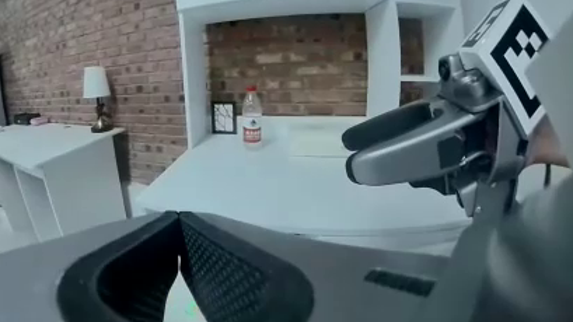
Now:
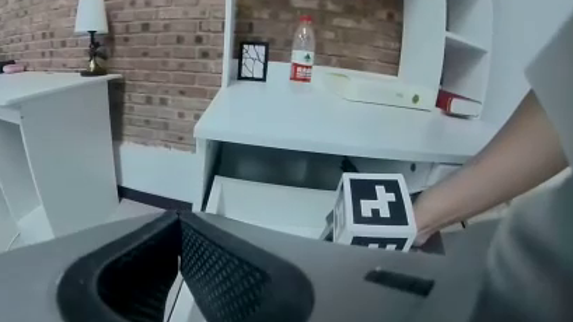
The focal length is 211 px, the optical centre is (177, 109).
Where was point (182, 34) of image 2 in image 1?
[168, 94]
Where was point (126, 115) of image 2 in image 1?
[131, 160]
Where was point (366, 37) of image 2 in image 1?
[333, 80]
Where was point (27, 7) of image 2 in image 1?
[46, 69]
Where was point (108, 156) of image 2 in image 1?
[118, 194]
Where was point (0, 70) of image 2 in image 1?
[28, 122]
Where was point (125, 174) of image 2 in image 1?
[133, 207]
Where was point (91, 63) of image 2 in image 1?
[99, 121]
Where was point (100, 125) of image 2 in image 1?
[109, 172]
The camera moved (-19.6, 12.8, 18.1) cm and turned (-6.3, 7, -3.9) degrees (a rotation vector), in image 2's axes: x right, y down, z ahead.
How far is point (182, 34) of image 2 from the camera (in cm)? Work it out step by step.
Match in image 1: (168, 94)
Lens distortion: small
Without the rotation = (168, 94) rotated by (6.3, -7, 3.9) degrees = (143, 69)
Parallax in x = 143 - 182 = -39 px
Pixels from centre = 143 - 177 = -34 px
Depth = (focal length · move right - pixels from centre · move ahead) / parallax = (211 · (-19.6) - (-34) · 18.1) / (-39) = (-4135.6 - (-615.4)) / (-39) = -3520.2 / (-39) = 90.3 cm
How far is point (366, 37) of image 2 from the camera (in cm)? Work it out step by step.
Match in image 1: (333, 80)
Lens distortion: too large to triangulate
Estimated depth ≈ 68.2 cm
